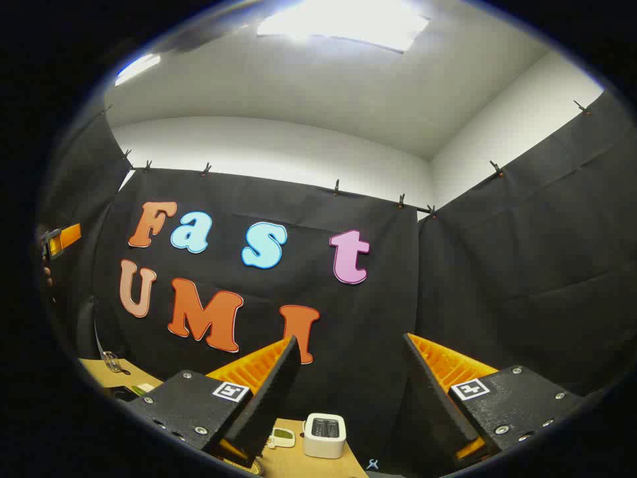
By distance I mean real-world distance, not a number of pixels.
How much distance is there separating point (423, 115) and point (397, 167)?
701 mm

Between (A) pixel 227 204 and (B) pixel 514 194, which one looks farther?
(A) pixel 227 204

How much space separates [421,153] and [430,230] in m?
1.651

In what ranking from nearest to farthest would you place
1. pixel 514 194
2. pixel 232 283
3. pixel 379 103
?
pixel 514 194
pixel 232 283
pixel 379 103

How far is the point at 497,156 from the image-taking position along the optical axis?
3.377 ft

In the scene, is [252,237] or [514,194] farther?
[252,237]

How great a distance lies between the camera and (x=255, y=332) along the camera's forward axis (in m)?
0.716

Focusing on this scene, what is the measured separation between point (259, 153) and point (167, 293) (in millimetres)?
1531

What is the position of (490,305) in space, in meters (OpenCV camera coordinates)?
(0.554, 0.234, 0.517)

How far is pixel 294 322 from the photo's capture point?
0.748m

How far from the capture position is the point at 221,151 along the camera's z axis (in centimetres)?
172.0

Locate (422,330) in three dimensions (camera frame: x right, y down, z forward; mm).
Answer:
(425, 426, 755)

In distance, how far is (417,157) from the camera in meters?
2.151

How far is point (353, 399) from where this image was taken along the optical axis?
0.621 metres

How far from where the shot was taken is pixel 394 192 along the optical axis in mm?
1942

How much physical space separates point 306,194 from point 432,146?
1.790 m

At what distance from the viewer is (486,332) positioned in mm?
487

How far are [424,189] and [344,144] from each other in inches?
38.11

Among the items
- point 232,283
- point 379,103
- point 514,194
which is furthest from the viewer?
point 379,103

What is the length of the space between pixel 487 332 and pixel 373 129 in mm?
2160

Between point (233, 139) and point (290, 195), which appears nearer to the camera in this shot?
point (290, 195)

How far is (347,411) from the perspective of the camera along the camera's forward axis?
59.7cm

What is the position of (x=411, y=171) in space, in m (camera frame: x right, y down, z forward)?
(0.949, -0.835, 2.071)
